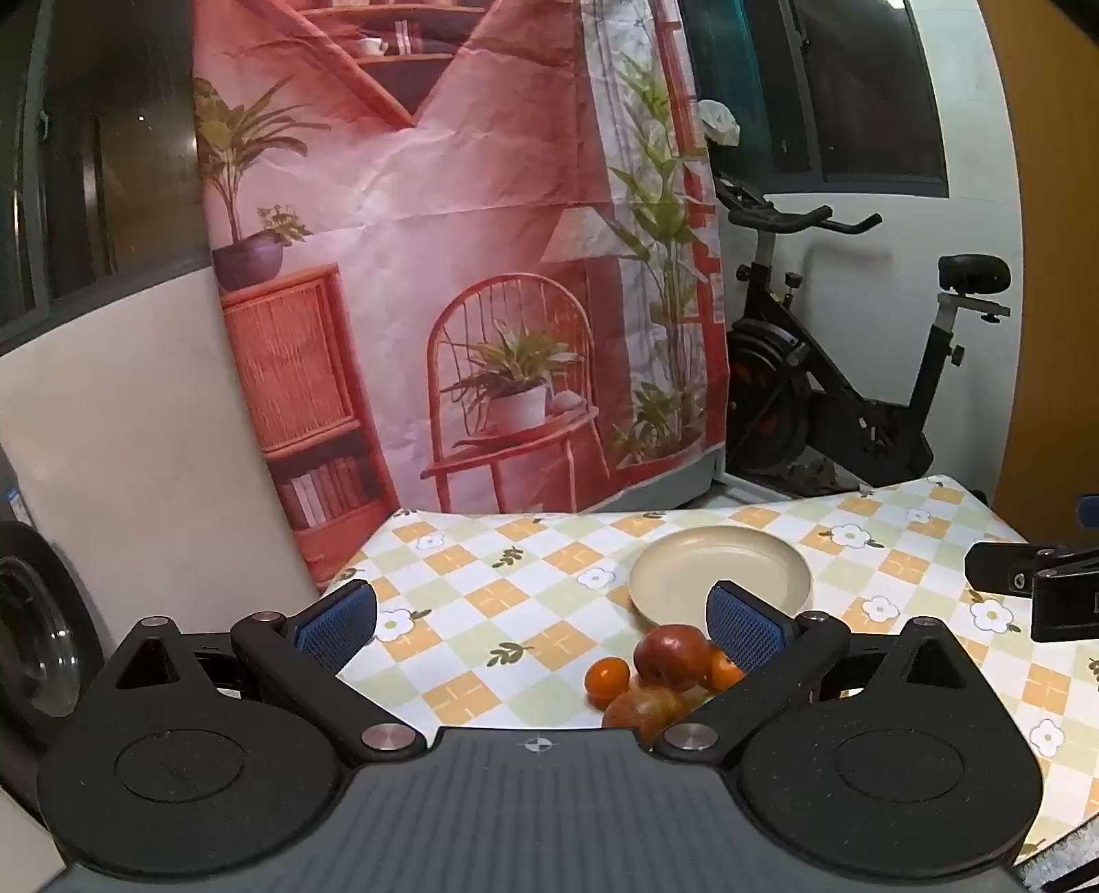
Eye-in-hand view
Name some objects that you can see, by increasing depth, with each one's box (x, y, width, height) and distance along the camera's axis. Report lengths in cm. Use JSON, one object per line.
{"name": "red apple", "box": [633, 624, 77, 68], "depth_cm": 38.5}
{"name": "small orange fruit", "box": [706, 648, 39, 44], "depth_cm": 38.9}
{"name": "small orange fruit", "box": [585, 657, 46, 52], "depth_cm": 40.5}
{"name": "beige round plate", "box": [628, 525, 184, 106], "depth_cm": 54.4}
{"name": "pink printed backdrop", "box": [195, 0, 533, 585], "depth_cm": 87.6}
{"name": "black exercise bike", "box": [716, 179, 294, 307], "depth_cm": 140.7}

